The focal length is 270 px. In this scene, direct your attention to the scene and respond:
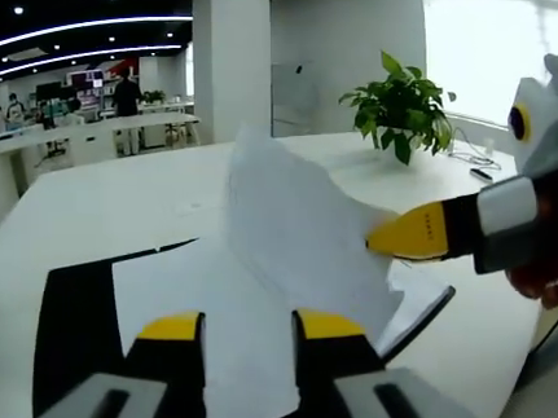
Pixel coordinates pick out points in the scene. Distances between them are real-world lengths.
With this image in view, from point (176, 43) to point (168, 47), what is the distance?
8.51 inches

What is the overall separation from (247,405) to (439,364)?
18.8 cm

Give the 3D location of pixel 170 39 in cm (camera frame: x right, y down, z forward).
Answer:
(-254.8, -408.4, 526.2)

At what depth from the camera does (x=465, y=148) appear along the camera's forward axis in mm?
1330

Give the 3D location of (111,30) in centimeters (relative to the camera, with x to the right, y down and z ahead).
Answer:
(-358.1, -389.4, 417.1)

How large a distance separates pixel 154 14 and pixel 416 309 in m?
5.421

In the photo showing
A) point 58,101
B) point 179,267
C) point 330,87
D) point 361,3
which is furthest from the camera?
point 58,101

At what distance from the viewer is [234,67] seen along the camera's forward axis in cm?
259.6

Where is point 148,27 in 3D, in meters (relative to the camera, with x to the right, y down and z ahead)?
(-2.863, -4.070, 4.610)

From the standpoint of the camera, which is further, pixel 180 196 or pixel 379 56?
pixel 379 56

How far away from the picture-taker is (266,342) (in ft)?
0.794

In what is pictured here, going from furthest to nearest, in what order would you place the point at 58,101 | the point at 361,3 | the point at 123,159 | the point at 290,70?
1. the point at 58,101
2. the point at 290,70
3. the point at 361,3
4. the point at 123,159

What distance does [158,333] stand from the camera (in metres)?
0.082

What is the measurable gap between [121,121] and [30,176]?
1.366 m

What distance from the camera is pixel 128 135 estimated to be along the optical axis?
4.003m

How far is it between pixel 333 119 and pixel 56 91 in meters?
5.103

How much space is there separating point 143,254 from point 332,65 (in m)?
3.196

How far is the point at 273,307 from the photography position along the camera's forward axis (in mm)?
285

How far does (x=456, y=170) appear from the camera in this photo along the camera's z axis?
86.3cm

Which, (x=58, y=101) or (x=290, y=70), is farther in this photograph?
(x=58, y=101)

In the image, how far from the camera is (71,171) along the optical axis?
0.756 meters

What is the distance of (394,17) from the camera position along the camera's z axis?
2065mm

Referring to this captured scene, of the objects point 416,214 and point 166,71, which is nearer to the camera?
point 416,214
